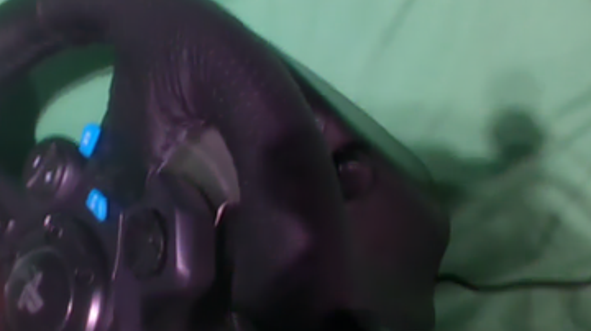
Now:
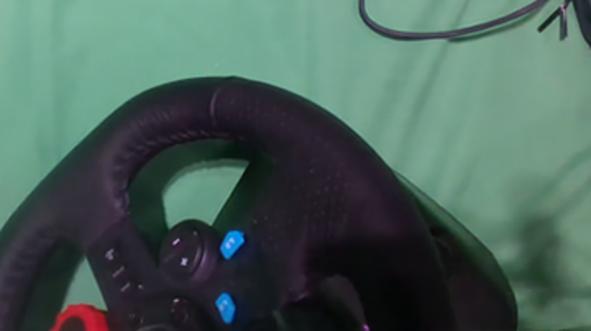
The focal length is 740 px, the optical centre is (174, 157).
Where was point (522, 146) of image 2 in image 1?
[507, 94]
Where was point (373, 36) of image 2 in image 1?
out of view
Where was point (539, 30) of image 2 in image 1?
out of view
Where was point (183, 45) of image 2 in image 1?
out of view
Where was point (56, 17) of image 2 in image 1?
out of view
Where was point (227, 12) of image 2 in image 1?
out of view
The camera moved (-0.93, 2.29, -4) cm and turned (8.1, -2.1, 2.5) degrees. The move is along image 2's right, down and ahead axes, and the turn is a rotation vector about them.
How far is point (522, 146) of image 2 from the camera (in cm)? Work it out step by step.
In image 1: (507, 94)
Lens distortion: small
Without the rotation = (507, 94) rotated by (-8.1, 2.1, -2.5) degrees = (538, 183)
Shift in y = 183 - 146 = 37 px
Pixels from centre = 183 - 157 = 26 px
Depth = (focal length · move down - pixels from centre · move ahead) / shift = (740 · 2.29 - 26 · (-4)) / 37 = (1694.6 - (-104)) / 37 = 1798.6 / 37 = 48.6 cm
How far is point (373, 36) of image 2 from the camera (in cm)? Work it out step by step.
In image 1: out of view, so can't triangulate
Estimated depth ≈ 47.5 cm
